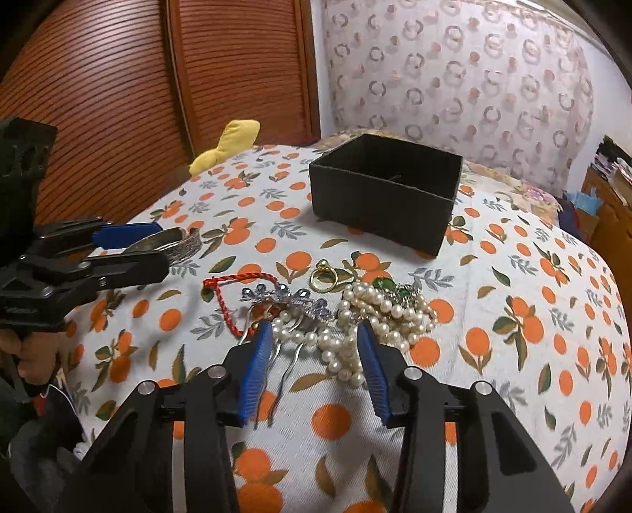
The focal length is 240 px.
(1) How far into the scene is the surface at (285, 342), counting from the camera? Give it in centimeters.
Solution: 14.8
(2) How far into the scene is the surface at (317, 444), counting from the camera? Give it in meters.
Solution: 0.104
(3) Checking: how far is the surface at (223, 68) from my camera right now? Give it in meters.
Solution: 0.642
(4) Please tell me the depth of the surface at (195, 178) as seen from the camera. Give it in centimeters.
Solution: 35.7
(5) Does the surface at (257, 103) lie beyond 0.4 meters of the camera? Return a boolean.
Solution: True
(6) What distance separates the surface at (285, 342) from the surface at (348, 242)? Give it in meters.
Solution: 0.107
